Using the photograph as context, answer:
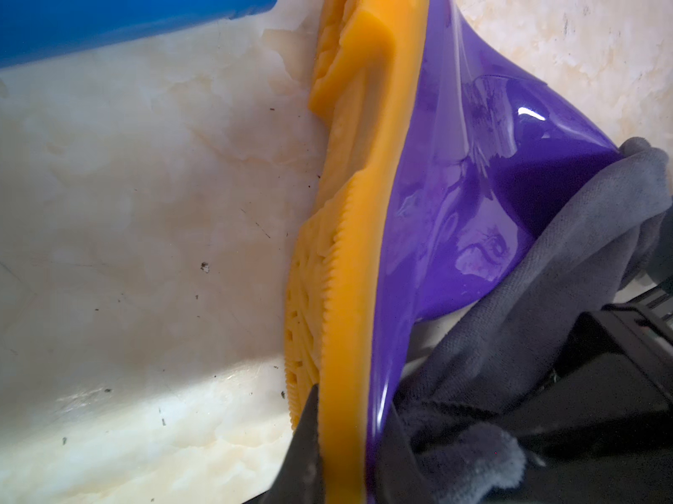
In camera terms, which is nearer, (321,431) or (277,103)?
(321,431)

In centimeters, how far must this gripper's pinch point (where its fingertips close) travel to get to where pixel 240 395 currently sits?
7.4

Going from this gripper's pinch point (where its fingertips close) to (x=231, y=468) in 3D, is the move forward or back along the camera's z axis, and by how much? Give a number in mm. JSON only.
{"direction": "forward", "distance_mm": 51}

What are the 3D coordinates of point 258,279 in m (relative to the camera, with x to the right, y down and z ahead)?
(-0.039, 0.013, 0.146)

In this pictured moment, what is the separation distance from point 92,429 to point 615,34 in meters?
0.523

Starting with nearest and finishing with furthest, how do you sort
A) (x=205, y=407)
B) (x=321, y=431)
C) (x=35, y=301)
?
(x=321, y=431) → (x=35, y=301) → (x=205, y=407)

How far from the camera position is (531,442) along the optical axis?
87 mm

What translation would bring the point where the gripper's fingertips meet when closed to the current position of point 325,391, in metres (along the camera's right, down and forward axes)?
(-0.004, -0.017, -0.031)

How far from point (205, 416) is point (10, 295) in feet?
0.291

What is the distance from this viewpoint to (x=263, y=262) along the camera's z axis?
146 millimetres

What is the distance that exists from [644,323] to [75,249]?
9.07 inches

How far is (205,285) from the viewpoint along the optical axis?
5.33 inches

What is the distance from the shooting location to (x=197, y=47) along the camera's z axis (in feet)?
0.410

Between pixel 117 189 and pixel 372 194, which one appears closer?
pixel 372 194

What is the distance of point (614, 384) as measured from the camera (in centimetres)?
9.3

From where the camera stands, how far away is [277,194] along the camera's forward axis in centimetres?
14.6

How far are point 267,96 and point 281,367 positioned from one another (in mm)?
132

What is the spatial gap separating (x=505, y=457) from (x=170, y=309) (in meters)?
0.136

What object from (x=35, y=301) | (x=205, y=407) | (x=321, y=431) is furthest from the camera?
(x=205, y=407)

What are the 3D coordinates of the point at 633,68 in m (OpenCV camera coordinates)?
(0.344, -0.199, 0.312)

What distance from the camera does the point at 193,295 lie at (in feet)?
0.438

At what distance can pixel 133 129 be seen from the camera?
4.65 inches

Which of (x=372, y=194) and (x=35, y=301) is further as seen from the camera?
(x=35, y=301)

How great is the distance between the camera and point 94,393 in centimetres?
12.1

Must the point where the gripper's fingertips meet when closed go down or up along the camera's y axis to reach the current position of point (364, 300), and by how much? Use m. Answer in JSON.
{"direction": "up", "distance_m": 0.036}

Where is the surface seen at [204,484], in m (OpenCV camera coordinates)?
(-0.064, 0.106, 0.143)

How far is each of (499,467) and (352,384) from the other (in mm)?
53
